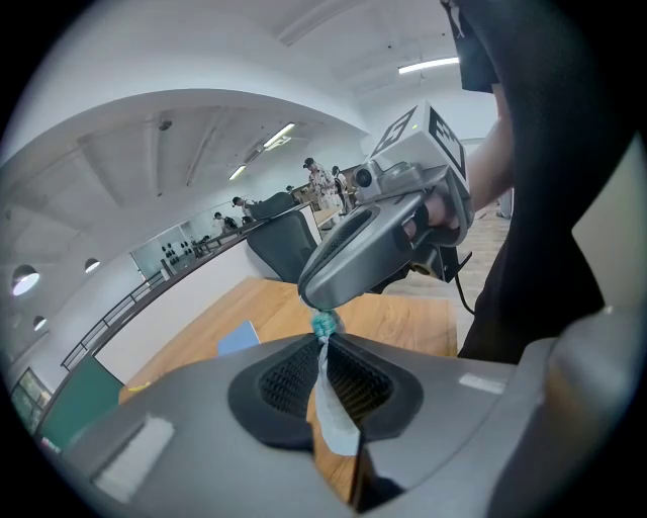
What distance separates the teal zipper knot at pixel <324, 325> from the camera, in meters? Somewhere near 0.111 meters.
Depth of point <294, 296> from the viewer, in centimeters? Looks like 57.3 centimeters.
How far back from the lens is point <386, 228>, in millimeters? The depth is 82 millimeters.
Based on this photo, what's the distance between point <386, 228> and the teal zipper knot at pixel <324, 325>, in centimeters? It comes to 8.2 centimeters.
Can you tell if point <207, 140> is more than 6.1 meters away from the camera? no
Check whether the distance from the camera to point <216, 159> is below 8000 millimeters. yes
